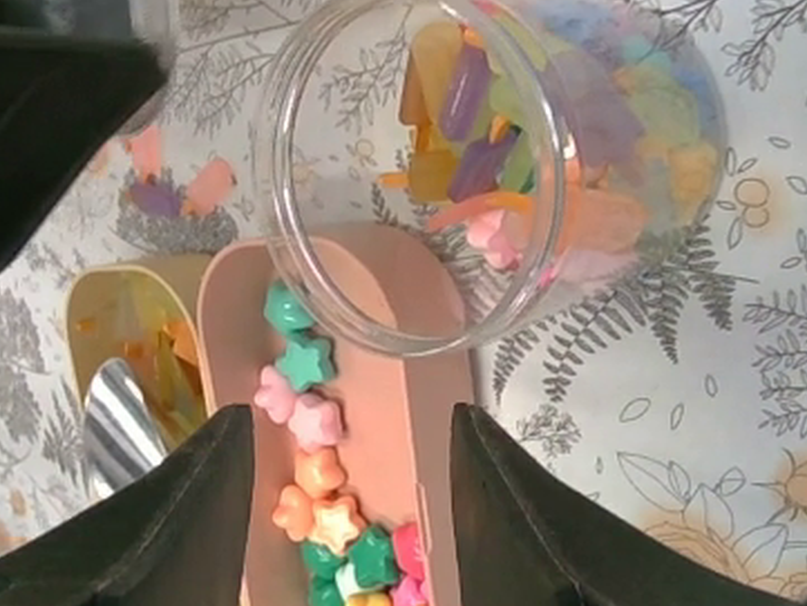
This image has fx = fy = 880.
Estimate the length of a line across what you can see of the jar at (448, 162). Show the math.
Real size ≈ 12.6 cm
Endpoints: (257, 193), (723, 119)
Size in pixels = sqrt((723 - 257)^2 + (193 - 119)^2) = 472 px
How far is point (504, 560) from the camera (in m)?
0.091
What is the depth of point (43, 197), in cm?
21.7
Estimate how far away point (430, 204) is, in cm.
25.6
